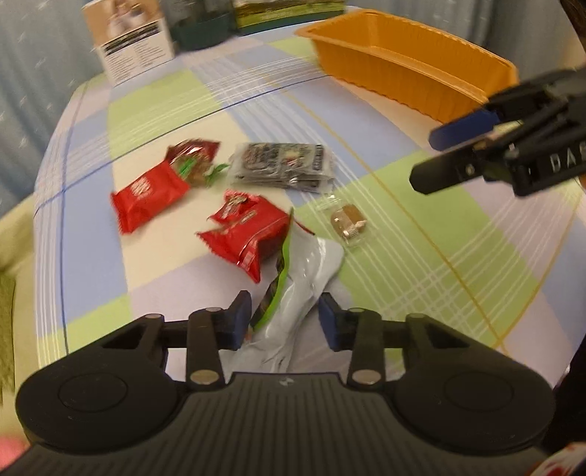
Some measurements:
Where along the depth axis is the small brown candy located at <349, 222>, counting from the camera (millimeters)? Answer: 195 mm
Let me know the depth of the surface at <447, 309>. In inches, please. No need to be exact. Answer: 7 in
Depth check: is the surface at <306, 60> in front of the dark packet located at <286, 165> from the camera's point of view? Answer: No
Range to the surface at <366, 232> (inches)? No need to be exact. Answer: 8 in
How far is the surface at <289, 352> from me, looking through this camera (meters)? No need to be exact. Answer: 0.15 m
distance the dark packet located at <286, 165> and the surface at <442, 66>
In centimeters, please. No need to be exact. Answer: 35 cm
